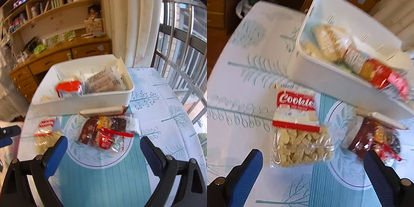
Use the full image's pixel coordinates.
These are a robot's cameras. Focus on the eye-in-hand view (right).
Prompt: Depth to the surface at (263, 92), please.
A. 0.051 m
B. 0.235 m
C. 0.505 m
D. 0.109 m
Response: B. 0.235 m

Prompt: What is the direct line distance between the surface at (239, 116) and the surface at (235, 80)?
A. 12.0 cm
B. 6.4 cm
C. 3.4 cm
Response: B. 6.4 cm

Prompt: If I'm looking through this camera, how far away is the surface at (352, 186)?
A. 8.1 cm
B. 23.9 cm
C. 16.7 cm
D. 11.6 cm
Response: B. 23.9 cm

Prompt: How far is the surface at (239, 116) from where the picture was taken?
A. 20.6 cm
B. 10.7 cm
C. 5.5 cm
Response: A. 20.6 cm

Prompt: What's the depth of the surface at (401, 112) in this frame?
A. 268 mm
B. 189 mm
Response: A. 268 mm

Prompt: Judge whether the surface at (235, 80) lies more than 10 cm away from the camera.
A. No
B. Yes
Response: B. Yes

